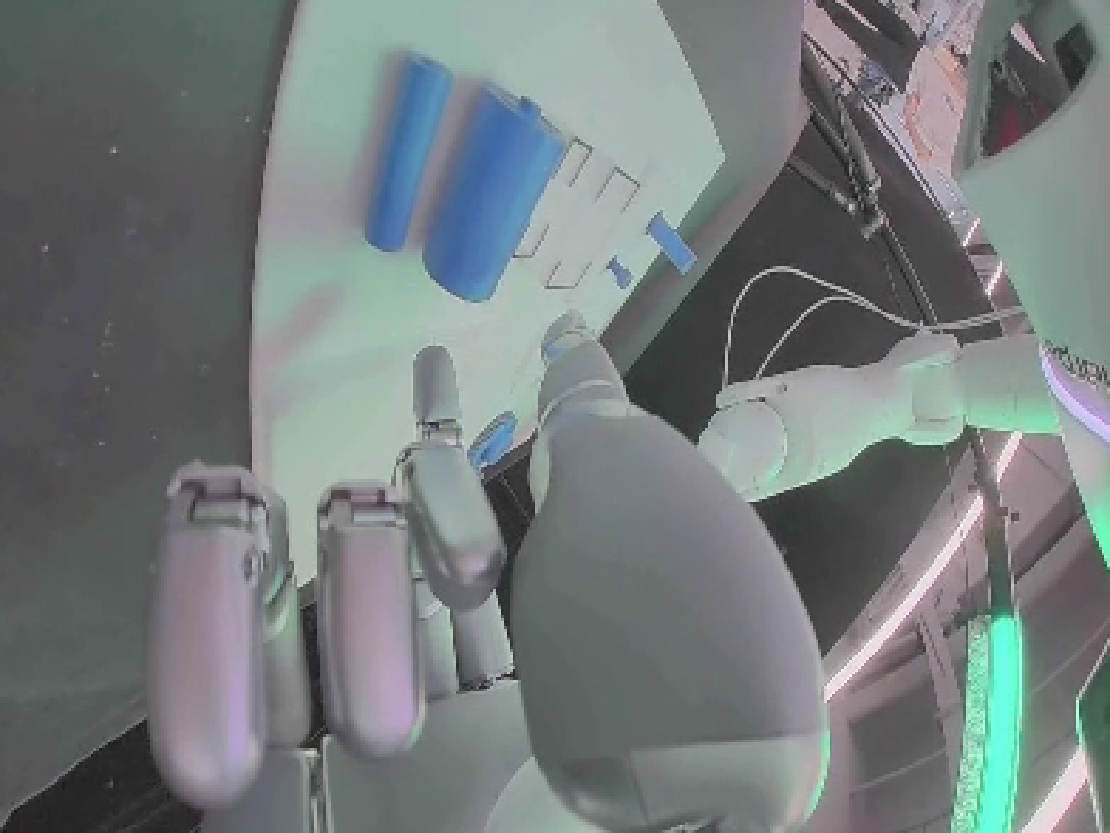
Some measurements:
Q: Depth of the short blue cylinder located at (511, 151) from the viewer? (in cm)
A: 10.6
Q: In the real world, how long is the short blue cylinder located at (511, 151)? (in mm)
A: 60
